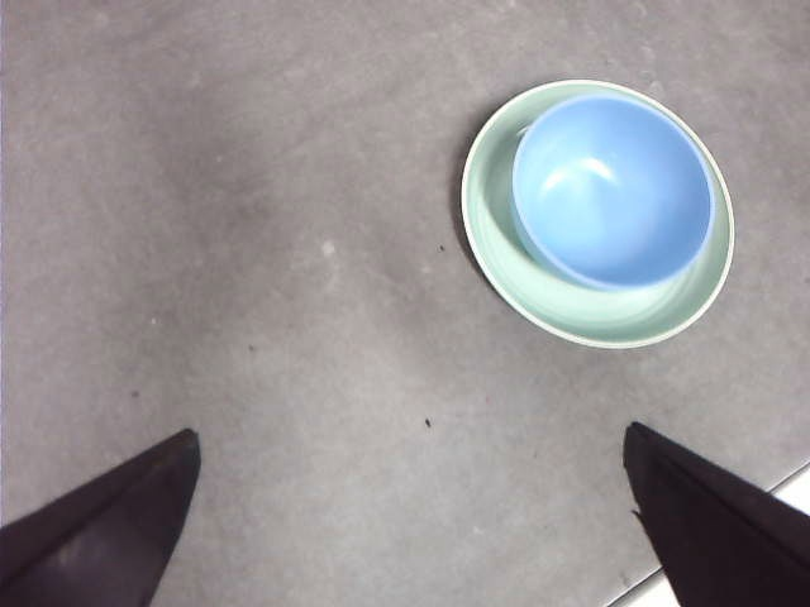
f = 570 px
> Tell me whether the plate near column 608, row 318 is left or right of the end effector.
right
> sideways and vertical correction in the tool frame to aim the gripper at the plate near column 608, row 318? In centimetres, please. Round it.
13 right and 8 down
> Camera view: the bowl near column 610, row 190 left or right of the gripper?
right
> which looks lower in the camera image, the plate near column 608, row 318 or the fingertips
the fingertips
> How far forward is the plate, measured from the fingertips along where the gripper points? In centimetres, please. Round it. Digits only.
27
